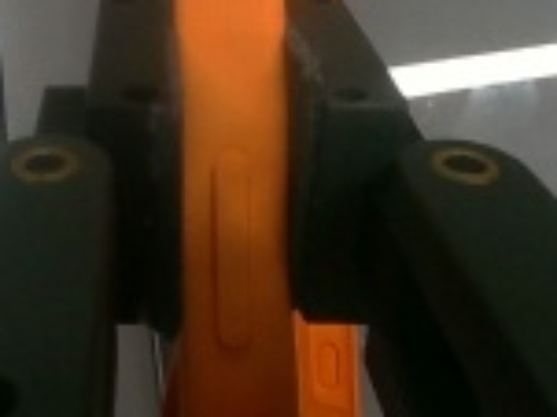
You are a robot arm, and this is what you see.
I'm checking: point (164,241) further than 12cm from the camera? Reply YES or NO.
NO.

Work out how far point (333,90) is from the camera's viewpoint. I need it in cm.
8.5cm or so.

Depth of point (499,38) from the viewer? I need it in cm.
17.3cm or so.

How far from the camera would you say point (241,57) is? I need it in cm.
Roughly 9.1cm from the viewpoint.

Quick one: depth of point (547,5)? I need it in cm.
I'd say 17.4cm.

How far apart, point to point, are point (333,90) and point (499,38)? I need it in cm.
The distance is about 10.0cm.

